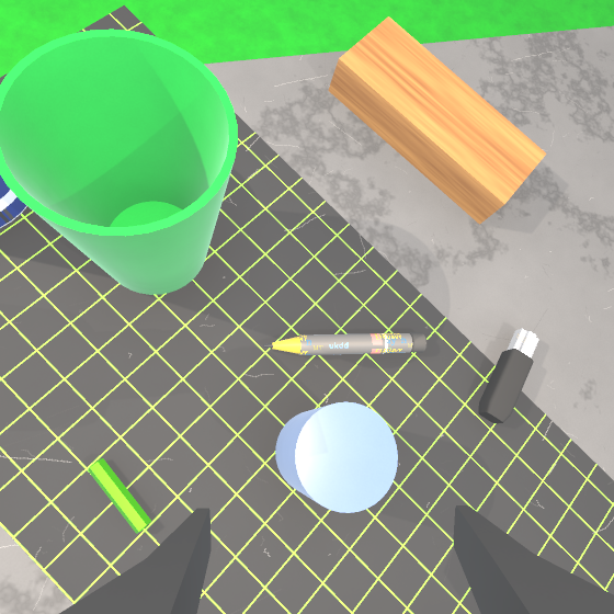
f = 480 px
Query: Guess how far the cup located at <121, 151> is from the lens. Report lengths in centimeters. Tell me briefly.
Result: Around 22.0 centimeters.
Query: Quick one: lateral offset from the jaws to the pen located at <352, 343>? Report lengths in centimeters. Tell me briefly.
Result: From here, 1.9 centimeters right.
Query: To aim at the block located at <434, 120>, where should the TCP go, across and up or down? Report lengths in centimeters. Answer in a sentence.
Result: Move 7.1 centimeters right and 14.4 centimeters up.
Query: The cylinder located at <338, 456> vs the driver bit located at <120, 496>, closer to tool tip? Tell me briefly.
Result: closer: the cylinder
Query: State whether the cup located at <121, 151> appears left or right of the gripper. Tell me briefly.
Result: Left, I think.
